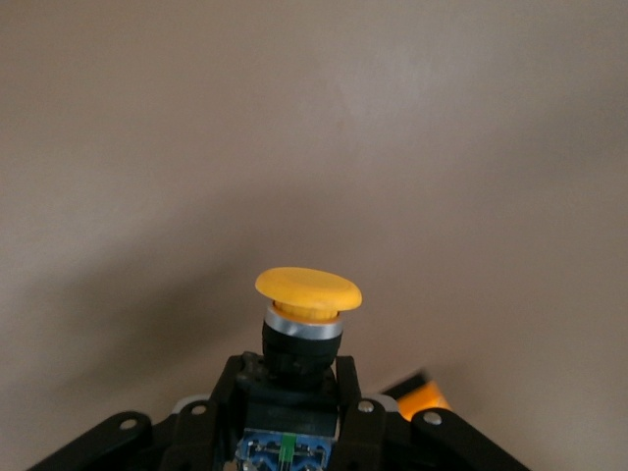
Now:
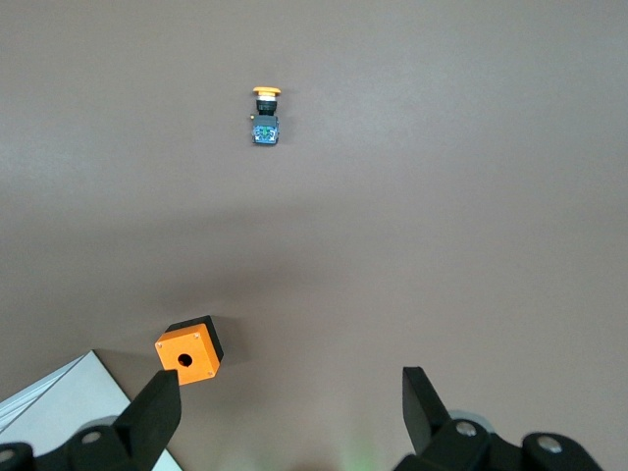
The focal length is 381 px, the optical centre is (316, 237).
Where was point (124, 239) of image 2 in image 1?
hidden
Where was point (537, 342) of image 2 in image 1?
out of view
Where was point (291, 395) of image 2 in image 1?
[542, 437]
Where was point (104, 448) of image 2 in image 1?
on the gripper
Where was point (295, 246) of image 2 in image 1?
[517, 253]
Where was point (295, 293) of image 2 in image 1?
[526, 312]
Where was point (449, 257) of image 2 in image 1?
out of view
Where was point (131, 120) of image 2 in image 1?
[274, 152]
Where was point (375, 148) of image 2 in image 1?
[600, 94]
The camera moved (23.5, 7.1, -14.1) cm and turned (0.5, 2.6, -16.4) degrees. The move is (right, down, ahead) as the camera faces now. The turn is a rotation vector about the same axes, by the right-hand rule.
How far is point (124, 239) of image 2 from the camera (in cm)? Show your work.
In image 1: hidden, so can't triangulate
Depth: about 59.5 cm
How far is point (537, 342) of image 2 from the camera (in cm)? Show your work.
In image 1: out of view, so can't triangulate
Depth: about 63.7 cm
